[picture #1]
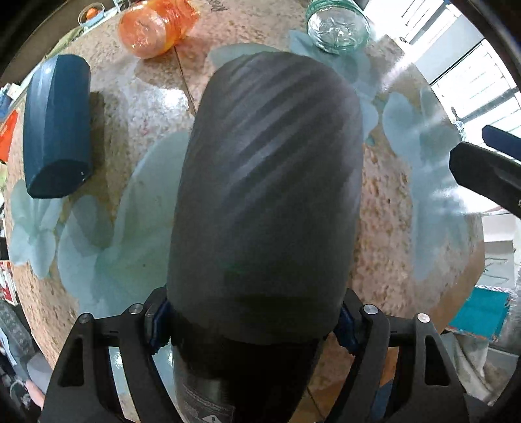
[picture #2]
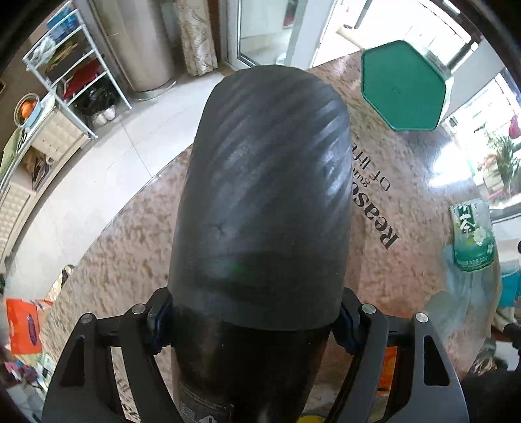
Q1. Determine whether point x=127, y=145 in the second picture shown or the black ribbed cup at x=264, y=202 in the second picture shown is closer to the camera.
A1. black ribbed cup at x=264, y=202 in the second picture shown

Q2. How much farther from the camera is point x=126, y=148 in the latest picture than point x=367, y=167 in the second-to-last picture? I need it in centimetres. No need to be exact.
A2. 78

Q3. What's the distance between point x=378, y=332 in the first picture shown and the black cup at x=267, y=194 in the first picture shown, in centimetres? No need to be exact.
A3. 7

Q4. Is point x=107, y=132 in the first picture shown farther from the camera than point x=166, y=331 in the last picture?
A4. yes

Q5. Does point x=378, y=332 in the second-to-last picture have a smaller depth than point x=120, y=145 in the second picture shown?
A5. yes

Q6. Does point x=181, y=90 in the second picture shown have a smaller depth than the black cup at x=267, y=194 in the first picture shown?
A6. no

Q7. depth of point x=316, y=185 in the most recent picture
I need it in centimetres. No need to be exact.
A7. 6

